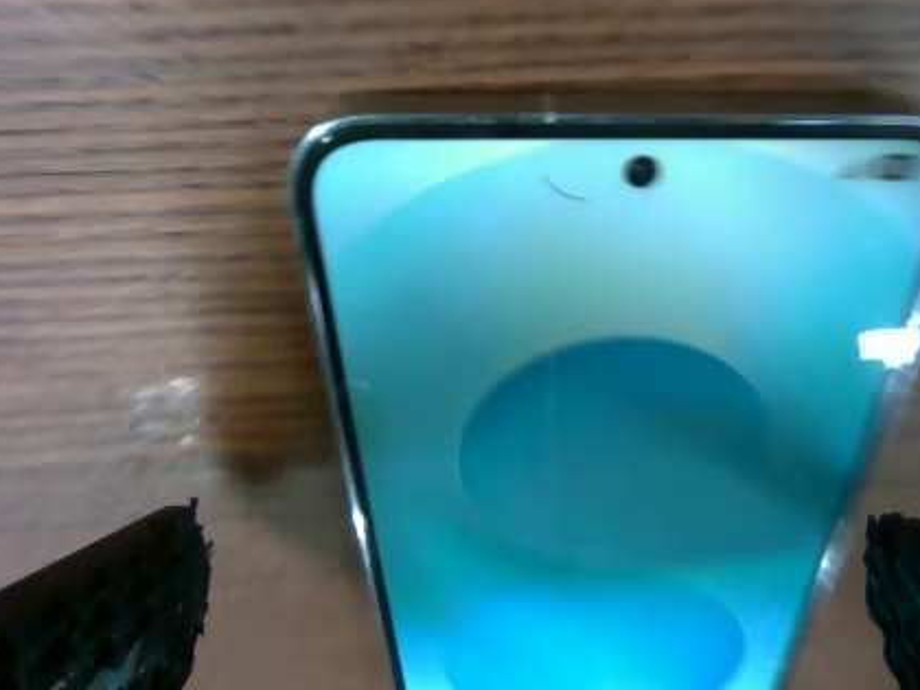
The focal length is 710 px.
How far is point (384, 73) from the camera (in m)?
0.07
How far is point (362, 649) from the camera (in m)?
0.13
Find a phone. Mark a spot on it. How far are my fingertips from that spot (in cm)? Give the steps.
Where the fingertips would meet: at (544, 549), depth ≈ 9.5 cm
Phone: at (629, 294), depth ≈ 8.1 cm
Forward = object depth − fingertip depth = 8.1 − 9.5 = -1.4 cm
Right of the fingertips ≈ 1.0 cm
Down from the fingertips ≈ -3.4 cm
Distance = √(forward² + right² + down²) = √((-1.4)² + 1.0² + (-3.4)²) = 3.8 cm
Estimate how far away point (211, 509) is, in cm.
10.8
